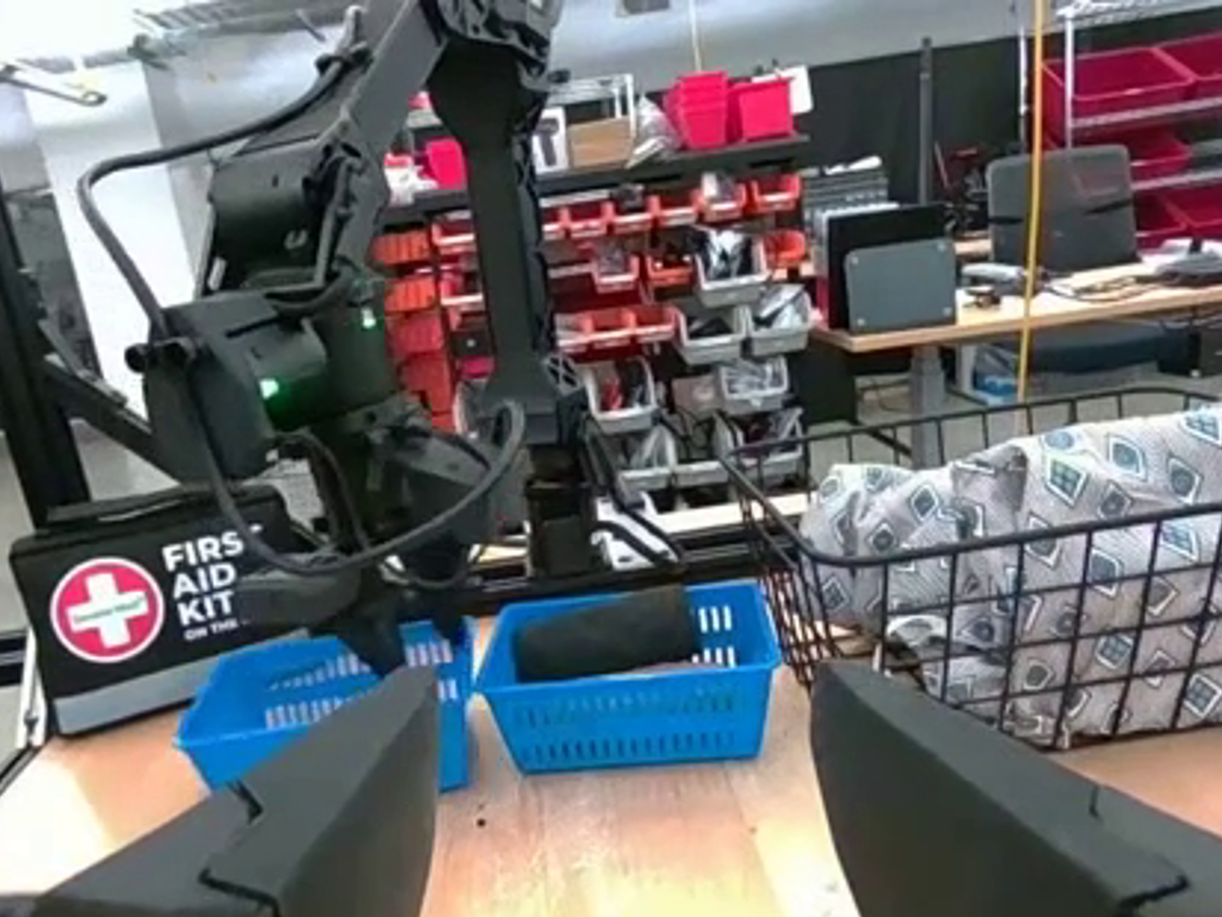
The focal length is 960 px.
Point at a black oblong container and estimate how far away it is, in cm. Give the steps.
Position in the image: (616, 628)
Endpoints: (512, 654), (692, 619)
Span in pixels = √((692 - 512)² + (654 - 619)²) = 183 px
Physical span ≈ 10.5 cm
Distance from the camera = focal length × physical span / span in pixels = 960 × 10.5 / 183 = 55.1 cm
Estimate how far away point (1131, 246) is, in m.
2.806
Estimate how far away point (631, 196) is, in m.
2.072
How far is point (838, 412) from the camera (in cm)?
242.5
